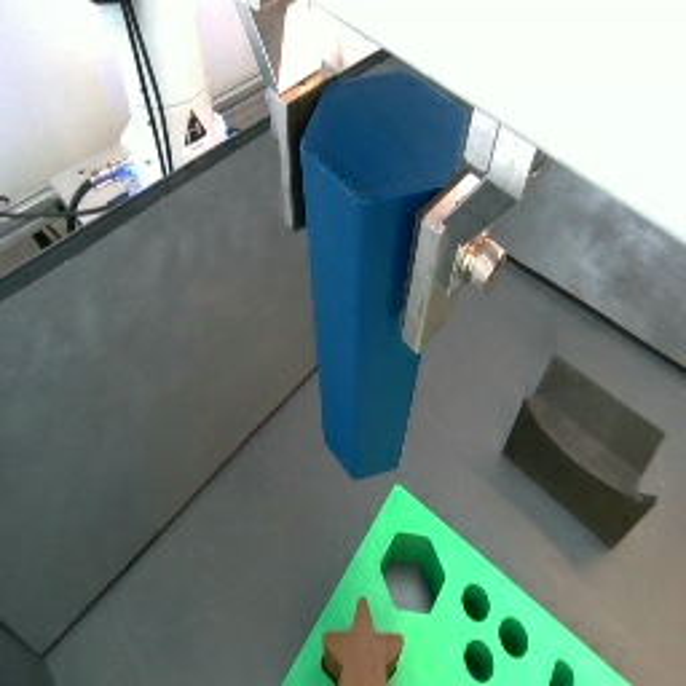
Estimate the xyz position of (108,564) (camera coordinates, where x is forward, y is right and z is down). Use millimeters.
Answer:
(385, -209, 151)

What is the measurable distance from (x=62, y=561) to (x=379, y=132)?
1.303 feet

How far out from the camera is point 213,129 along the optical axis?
1.970 feet

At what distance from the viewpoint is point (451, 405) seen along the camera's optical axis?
1.600ft

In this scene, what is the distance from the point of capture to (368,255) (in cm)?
12.1

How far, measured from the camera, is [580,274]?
560mm

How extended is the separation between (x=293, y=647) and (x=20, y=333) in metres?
0.31

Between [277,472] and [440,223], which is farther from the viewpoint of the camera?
[277,472]

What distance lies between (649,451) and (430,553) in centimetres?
25.7

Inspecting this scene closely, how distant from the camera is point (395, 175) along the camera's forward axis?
11.6 centimetres

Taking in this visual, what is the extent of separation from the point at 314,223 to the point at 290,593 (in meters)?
0.32

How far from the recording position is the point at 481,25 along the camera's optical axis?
7.3 centimetres

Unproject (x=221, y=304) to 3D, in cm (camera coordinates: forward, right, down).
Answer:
(44.8, -12.1, -3.4)

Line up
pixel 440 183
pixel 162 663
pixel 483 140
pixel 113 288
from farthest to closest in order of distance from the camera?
pixel 113 288, pixel 162 663, pixel 440 183, pixel 483 140

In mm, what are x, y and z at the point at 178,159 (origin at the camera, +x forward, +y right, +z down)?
(589, -221, -198)

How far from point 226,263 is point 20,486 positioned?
0.24 m

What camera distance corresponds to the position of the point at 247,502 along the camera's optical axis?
1.409 feet

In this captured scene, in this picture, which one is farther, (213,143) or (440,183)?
(213,143)

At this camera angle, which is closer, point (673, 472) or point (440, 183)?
point (440, 183)

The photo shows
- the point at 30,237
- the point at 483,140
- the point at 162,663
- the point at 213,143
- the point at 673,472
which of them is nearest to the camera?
the point at 483,140

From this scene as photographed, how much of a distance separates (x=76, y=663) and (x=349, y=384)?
0.35 m

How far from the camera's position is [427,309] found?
12.5 cm

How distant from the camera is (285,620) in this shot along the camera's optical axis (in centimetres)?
37.3
